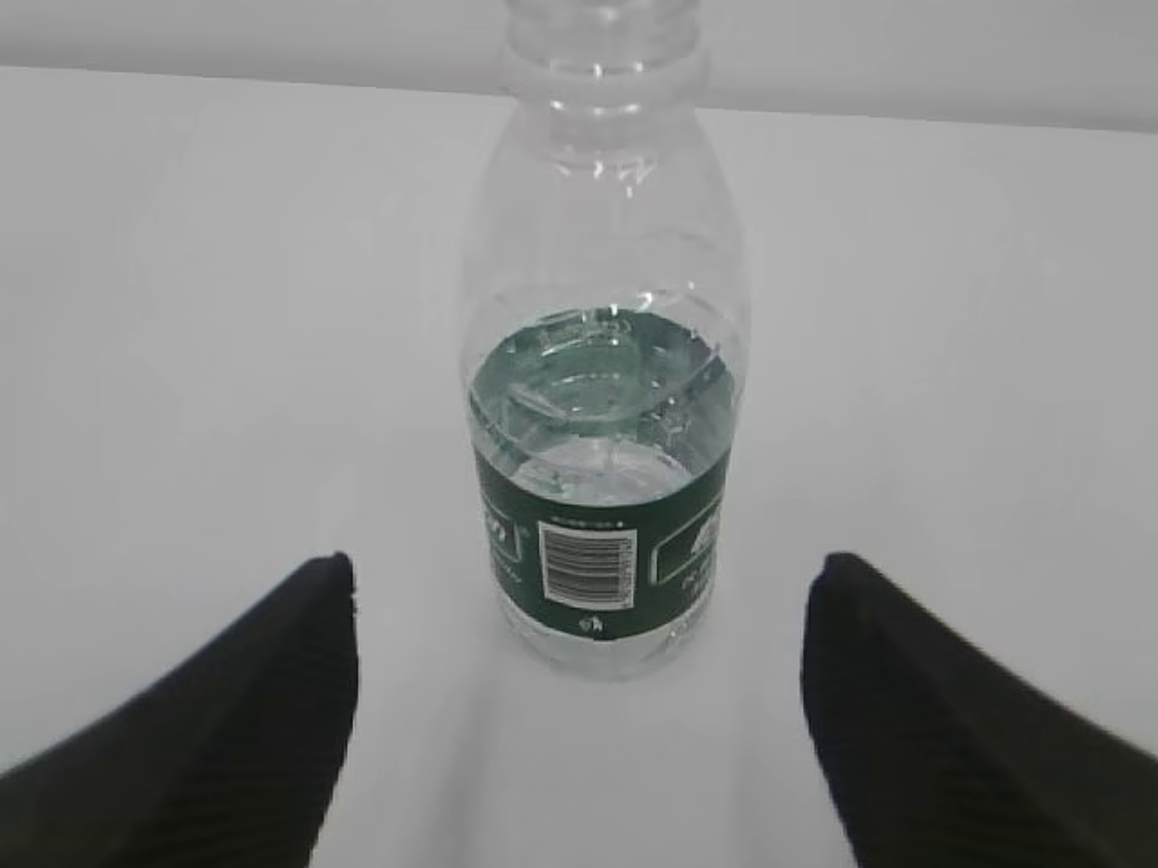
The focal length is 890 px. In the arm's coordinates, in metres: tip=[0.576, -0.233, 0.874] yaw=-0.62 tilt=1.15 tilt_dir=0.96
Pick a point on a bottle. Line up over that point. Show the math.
Bottle: pixel (601, 443)
Going straight down, the gripper lands at: (579, 844)
Offset right in the image: about 0.005 m
Offset up in the image: about 0.046 m
Image right, in the arm's axes = (cos(yaw), sin(yaw)) = (cos(-0.62), sin(-0.62)) = (0.814, -0.581)
Image up, in the arm's axes = (-sin(yaw), cos(yaw)) = (0.581, 0.814)
Move = offset right * image right + offset up * image up = 0.005 * (0.814, -0.581) + 0.046 * (0.581, 0.814) = (0.031, 0.035) m
Target = tip + move = (0.576, -0.233) + (0.031, 0.035) = (0.607, -0.198) m
Length of the move = sqrt(0.031^2 + 0.035^2) = 0.047 m
Lined up before moving (within 0.02 m)? 0.047 >= 0.02, so no
